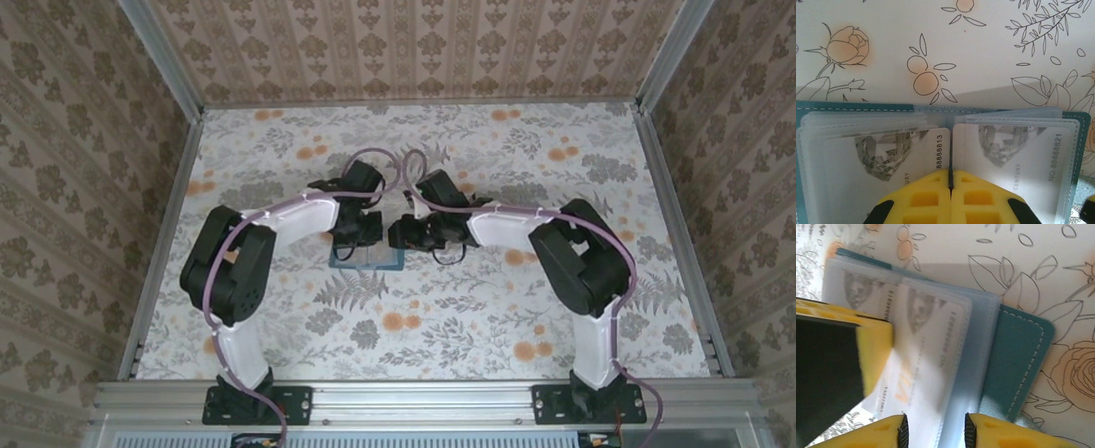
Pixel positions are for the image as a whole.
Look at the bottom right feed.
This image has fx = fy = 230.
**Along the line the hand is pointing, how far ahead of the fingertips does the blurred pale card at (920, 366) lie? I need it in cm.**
3.2 centimeters

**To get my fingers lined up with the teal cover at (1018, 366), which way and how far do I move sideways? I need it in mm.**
Right by 35 millimeters

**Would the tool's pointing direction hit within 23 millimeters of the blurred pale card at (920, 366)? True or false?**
True

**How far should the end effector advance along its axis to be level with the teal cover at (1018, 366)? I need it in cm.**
1.4 centimeters

